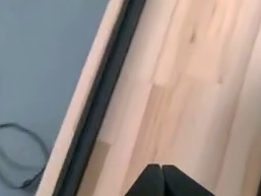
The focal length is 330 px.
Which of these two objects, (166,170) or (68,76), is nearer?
(166,170)

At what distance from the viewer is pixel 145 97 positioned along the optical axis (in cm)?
35.7

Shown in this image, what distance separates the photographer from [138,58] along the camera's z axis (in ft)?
1.212

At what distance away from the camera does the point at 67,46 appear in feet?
4.302

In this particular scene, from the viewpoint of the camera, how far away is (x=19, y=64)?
1.308 metres

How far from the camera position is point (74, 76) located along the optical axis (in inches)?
50.09

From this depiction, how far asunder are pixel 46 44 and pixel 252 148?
112.1 centimetres

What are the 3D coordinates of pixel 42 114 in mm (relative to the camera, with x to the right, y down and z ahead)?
(-329, 63, 1244)

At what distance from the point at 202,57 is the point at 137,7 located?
0.297 feet

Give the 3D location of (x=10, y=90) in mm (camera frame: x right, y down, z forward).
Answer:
(-464, -30, 1283)

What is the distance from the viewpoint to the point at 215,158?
33.3cm

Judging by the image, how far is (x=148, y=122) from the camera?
1.145 feet

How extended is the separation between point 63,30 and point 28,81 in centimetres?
24.7

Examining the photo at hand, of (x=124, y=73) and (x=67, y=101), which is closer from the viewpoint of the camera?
(x=124, y=73)

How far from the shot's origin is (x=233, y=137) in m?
0.338

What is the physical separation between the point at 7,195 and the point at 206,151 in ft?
3.397

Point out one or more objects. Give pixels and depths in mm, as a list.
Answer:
- black frame rail (98, 101): 345 mm

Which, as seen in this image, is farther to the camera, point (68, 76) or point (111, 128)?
point (68, 76)
